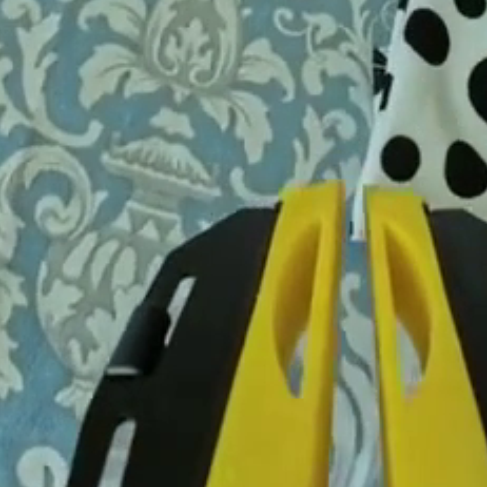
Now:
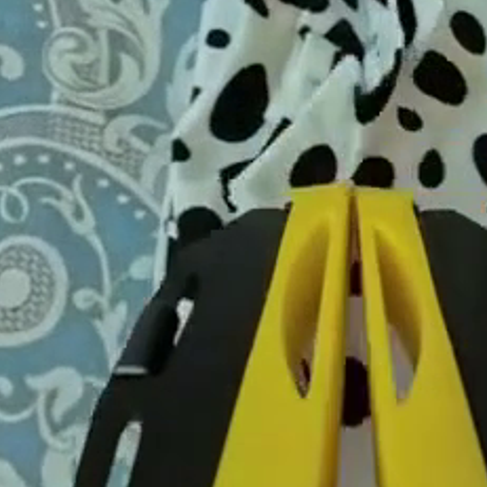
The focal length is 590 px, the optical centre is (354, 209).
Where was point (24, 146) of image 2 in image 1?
out of view
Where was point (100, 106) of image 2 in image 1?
out of view
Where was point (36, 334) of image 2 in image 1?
out of view
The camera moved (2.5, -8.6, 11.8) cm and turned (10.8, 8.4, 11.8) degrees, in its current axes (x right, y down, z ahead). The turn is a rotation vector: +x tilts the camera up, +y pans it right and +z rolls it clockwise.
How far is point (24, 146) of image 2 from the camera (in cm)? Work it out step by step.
Match in image 1: out of view, so can't triangulate
Estimated depth ≈ 19.8 cm
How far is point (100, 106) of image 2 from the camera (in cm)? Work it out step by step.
Match in image 1: out of view, so can't triangulate
Estimated depth ≈ 22.1 cm
